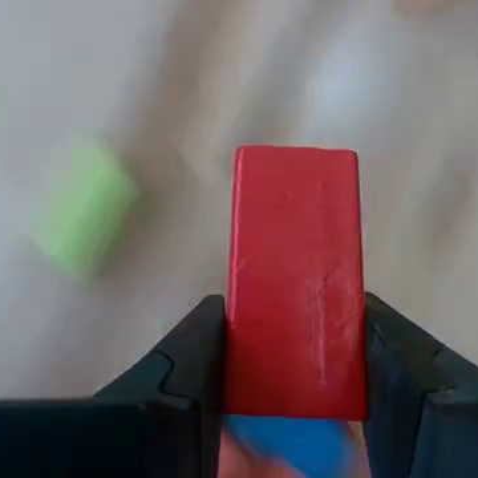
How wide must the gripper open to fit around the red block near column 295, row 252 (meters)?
I'd estimate 0.028 m.

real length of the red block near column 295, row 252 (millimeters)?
That's around 58 mm.

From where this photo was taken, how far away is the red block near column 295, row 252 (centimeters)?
Close to 9.2 cm.

